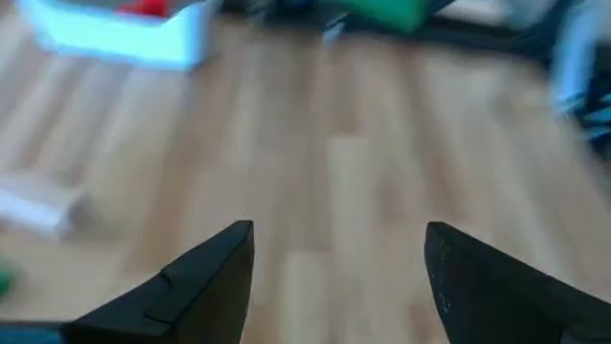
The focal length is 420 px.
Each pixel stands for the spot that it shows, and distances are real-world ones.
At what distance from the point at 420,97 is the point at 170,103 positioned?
0.296 meters

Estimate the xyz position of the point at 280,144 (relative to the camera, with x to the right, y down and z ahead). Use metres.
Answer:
(-0.025, -0.028, 0.426)

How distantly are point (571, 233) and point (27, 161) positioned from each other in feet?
1.703

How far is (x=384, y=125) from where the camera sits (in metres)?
0.472

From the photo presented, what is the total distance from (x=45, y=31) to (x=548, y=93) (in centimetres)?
63.0

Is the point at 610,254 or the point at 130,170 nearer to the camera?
the point at 130,170

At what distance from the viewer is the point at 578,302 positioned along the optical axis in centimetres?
6.6

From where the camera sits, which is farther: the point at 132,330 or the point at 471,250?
the point at 471,250

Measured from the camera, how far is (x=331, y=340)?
0.310 m

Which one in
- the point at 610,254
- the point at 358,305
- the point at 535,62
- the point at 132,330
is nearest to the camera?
the point at 132,330

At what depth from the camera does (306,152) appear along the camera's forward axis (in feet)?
1.396

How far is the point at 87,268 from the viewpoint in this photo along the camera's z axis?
313 millimetres

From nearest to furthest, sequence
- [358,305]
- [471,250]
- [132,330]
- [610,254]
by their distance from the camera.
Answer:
[132,330]
[471,250]
[358,305]
[610,254]

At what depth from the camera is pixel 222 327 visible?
0.252 feet

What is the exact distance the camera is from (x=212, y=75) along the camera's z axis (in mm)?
476

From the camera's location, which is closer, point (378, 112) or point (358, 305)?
point (358, 305)

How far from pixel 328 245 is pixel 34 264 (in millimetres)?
227

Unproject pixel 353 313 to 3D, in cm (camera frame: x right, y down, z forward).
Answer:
(3.8, 11.1, 32.6)

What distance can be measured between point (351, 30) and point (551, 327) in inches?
22.21

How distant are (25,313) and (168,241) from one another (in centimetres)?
10.6

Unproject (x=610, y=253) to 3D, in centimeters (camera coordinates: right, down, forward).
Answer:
(30.2, 8.1, 40.8)

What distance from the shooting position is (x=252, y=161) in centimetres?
40.6

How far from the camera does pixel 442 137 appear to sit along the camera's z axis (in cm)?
47.5
